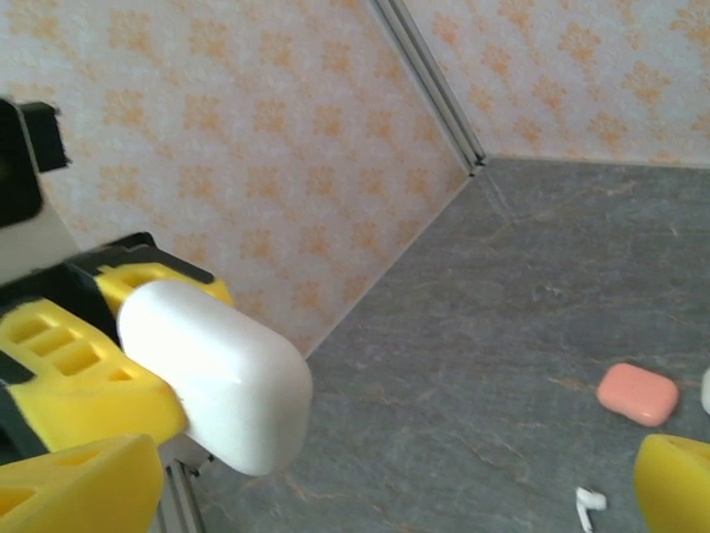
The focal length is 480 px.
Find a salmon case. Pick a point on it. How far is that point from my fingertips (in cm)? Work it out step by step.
Where the fingertips would meet: at (397, 456), depth: about 9.3 cm
Salmon case: at (638, 394), depth: about 39.4 cm
Ahead = object depth - fingertip depth = 39.4 - 9.3 = 30.1 cm
Right of the fingertips: about 20.1 cm
Down from the fingertips: about 6.2 cm
Straight-line distance = sqrt(ahead^2 + right^2 + down^2) = sqrt(30.1^2 + 20.1^2 + 6.2^2) = 36.7 cm
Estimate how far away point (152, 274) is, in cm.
16.7
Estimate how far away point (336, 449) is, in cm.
57.1
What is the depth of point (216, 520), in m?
0.602
